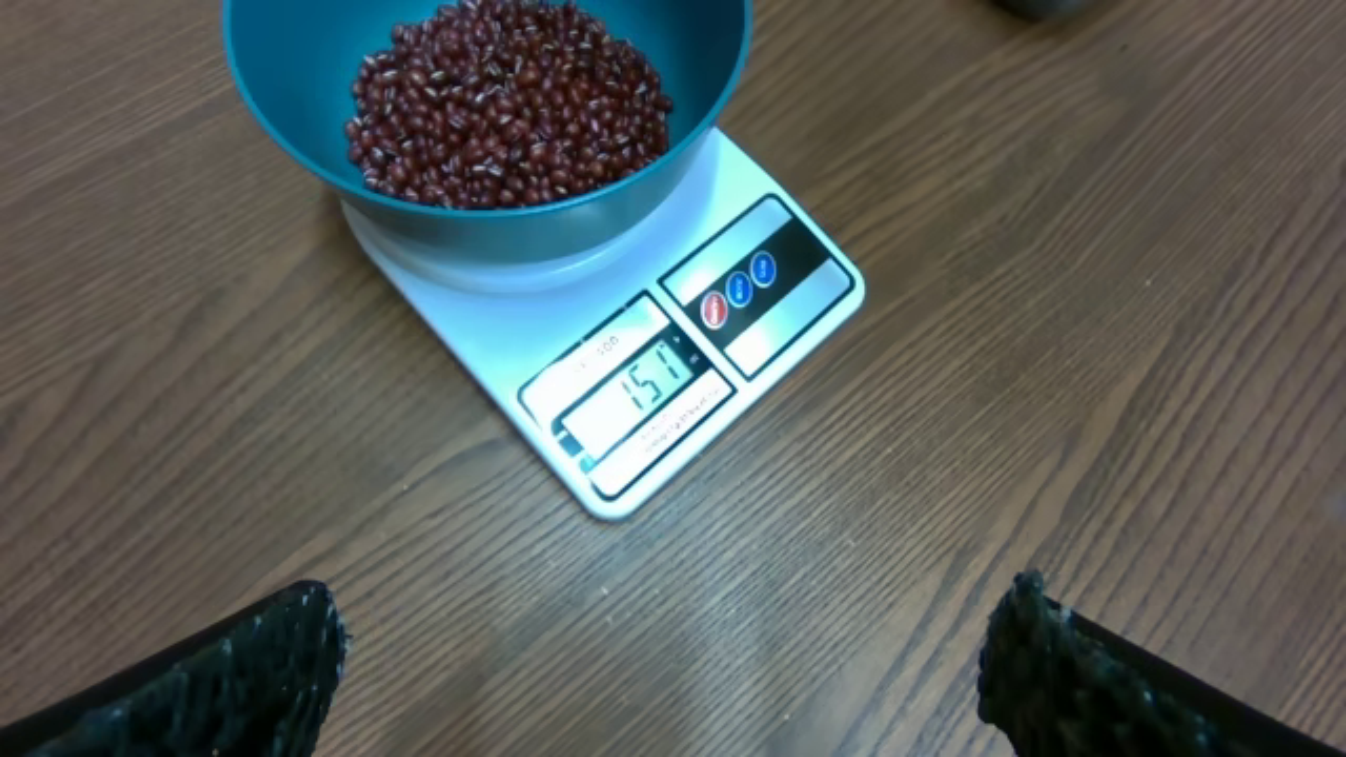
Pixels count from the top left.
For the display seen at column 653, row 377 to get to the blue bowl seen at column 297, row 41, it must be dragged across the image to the left.
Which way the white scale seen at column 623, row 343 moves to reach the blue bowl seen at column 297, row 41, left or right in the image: left.
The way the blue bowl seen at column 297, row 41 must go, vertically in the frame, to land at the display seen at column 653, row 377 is down.
